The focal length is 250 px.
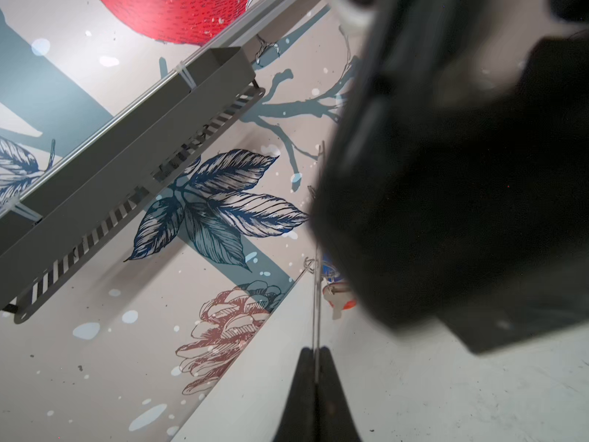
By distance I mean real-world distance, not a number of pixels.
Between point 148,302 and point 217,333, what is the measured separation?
14.9 centimetres

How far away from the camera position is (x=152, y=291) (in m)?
0.49

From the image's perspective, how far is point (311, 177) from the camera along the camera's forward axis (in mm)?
590

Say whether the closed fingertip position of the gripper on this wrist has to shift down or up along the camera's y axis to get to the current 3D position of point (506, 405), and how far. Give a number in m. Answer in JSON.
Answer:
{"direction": "down", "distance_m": 0.118}

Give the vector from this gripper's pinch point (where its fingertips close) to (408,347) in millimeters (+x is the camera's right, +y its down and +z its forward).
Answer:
(145, 107, 226)

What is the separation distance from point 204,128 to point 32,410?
20.23 inches

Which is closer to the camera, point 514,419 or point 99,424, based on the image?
point 514,419

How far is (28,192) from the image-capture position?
35.1cm

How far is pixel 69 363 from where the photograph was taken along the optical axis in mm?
454

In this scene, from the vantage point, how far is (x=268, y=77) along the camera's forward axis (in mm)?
511

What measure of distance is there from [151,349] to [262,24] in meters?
0.60

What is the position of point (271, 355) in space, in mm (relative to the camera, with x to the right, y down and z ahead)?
(-41, 234, 474)

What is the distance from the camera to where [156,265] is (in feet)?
1.60

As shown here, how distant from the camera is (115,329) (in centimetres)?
47.5

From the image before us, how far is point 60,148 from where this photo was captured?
0.41 m

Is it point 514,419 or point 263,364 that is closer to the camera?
point 514,419

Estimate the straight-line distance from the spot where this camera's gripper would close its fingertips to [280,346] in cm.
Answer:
41.6

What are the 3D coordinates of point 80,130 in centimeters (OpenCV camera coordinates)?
(-33.0, -13.2, 41.1)

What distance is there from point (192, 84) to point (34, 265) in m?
0.30

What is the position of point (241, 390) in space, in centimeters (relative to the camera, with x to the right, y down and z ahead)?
(-9.3, 28.6, 46.6)

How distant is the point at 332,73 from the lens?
56.2 cm

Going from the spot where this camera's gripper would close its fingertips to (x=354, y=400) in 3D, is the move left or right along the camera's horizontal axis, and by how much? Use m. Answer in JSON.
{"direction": "right", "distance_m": 0.073}

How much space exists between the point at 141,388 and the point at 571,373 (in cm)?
64.2

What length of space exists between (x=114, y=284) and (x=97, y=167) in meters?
0.20

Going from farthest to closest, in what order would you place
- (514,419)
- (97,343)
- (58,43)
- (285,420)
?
(97,343), (58,43), (514,419), (285,420)

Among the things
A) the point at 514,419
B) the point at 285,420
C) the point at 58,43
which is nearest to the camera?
the point at 285,420

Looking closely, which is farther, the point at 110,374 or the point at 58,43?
the point at 110,374
